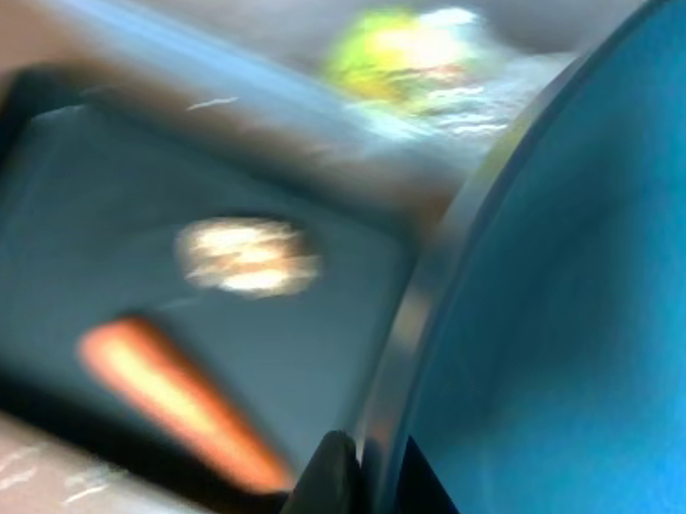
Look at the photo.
Q1. How far away does the surface at 124,172 sit from the point where this was shot?
A1. 14.0 in.

Q2. Compute the depth difference, the surface at 447,134 minus the surface at 494,509.
A2. 9.1 in.

Q3. Tell me which of the surface at 204,23 and the surface at 589,228 is more distant from the lens.
A3. The surface at 204,23.

Q4. depth of the surface at 183,66
A4. 14.4 in.

